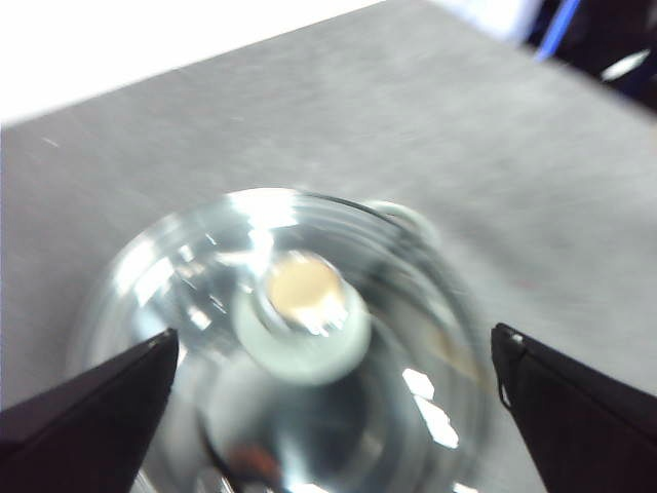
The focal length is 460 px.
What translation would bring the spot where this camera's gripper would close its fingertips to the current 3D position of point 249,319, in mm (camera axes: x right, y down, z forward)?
(-47, 13, 123)

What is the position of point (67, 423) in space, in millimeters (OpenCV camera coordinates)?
(-48, 32, 84)

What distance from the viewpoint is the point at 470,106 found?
2.300 feet

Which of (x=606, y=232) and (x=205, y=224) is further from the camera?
(x=606, y=232)

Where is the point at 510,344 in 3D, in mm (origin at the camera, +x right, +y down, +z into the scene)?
(45, 25, 120)

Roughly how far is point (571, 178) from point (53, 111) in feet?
2.177

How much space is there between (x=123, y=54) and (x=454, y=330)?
531 millimetres

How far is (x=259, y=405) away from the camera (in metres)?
0.357

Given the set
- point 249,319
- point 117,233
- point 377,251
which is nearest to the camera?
point 249,319

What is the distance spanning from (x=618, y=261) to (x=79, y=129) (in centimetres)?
65.0

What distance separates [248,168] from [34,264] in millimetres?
240

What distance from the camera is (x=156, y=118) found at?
23.15 inches

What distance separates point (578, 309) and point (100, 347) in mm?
448

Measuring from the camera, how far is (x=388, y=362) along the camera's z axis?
1.243 ft

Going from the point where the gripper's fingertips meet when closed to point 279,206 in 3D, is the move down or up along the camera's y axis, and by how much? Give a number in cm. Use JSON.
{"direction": "up", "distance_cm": 5.7}

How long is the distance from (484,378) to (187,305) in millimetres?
199

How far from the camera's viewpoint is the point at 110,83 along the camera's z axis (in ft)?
1.972

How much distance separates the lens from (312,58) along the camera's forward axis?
0.726 m

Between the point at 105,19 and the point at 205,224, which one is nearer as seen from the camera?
the point at 205,224

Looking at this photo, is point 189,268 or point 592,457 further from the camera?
point 189,268

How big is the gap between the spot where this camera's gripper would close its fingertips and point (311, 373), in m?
0.119

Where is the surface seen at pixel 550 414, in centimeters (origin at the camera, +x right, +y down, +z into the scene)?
(4.8, 3.7, 10.4)

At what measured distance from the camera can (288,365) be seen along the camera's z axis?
0.245m

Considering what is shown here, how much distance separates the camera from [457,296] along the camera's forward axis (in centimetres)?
32.4

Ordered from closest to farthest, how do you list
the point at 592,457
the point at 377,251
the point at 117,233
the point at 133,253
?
1. the point at 592,457
2. the point at 133,253
3. the point at 377,251
4. the point at 117,233

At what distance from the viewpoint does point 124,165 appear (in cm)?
53.1

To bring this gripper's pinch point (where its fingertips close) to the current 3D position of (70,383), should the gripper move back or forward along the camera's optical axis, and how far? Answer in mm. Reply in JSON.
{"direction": "back", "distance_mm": 36}
